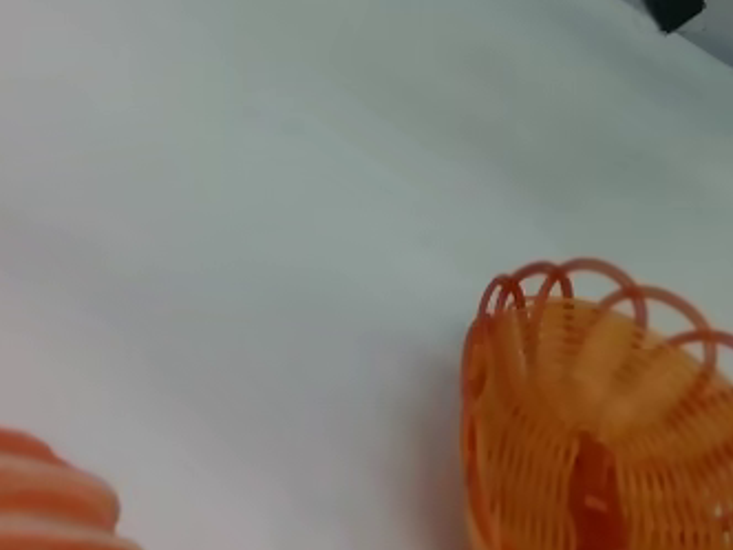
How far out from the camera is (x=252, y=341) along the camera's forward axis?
16.85 inches

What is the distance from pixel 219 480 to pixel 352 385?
6.9 centimetres

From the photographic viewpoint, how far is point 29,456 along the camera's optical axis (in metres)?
0.302

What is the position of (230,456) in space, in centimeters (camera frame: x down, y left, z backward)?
(5.0, 3.8, -38.3)

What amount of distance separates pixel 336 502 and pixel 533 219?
219mm

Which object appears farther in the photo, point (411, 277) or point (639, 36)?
point (639, 36)

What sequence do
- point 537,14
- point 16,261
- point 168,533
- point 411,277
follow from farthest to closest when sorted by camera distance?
point 537,14, point 411,277, point 16,261, point 168,533

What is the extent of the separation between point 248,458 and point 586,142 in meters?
0.331

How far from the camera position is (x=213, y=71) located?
56.3 cm

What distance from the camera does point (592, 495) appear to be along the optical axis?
41.1 centimetres

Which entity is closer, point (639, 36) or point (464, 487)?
point (464, 487)

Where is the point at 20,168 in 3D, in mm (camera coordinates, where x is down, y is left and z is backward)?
(-36, 115, -454)

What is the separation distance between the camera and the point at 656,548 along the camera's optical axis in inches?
15.88

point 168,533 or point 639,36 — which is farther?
point 639,36

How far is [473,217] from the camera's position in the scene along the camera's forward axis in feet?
1.808

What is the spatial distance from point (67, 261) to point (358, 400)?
100 millimetres

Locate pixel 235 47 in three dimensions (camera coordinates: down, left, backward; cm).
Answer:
(-10.0, 5.8, -59.1)

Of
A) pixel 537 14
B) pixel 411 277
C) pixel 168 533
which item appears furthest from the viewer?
pixel 537 14

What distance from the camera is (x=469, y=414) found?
0.403 metres

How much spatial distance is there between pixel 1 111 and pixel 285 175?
4.20 inches

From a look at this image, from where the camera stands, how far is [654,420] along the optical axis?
431mm

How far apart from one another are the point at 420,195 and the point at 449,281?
5.8cm

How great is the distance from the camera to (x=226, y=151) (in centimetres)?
51.5
